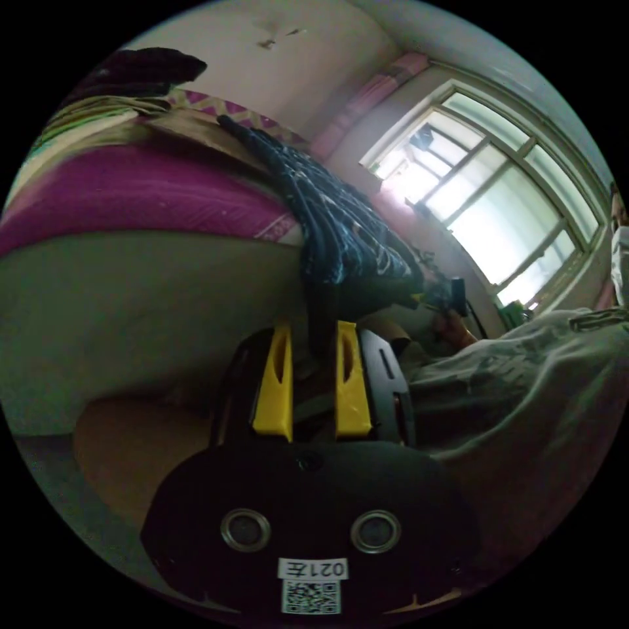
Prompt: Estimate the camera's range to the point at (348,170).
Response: 182.4 cm

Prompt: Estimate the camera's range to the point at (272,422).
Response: 6.3 cm

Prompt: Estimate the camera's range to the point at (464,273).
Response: 141.0 cm

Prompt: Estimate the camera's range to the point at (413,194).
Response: 163.7 cm

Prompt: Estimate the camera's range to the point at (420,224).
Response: 153.7 cm

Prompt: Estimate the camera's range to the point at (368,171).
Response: 170.1 cm

